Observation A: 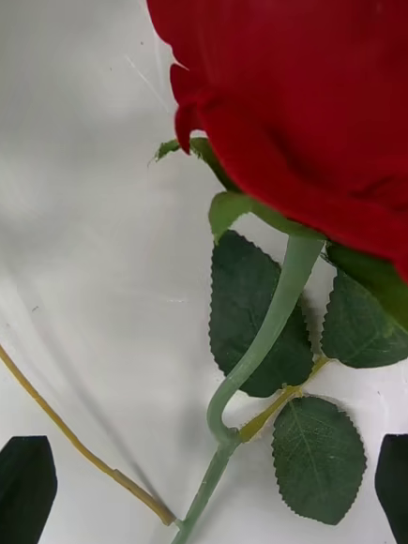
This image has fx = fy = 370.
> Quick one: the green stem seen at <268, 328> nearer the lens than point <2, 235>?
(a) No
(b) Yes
(b)
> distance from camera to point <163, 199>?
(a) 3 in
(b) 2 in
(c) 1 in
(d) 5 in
(d)
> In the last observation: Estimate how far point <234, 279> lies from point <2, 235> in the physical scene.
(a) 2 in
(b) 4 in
(b)
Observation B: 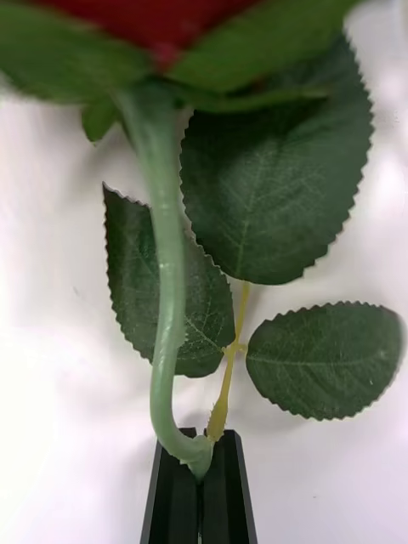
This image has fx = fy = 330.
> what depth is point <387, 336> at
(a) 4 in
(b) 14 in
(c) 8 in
(a)
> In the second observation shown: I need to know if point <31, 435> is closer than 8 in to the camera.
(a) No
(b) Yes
(b)
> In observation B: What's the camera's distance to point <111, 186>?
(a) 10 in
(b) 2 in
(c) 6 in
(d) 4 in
(d)
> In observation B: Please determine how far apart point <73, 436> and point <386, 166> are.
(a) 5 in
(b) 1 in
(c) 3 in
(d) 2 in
(a)
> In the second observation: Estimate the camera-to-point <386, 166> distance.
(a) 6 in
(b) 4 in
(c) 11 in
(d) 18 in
(b)
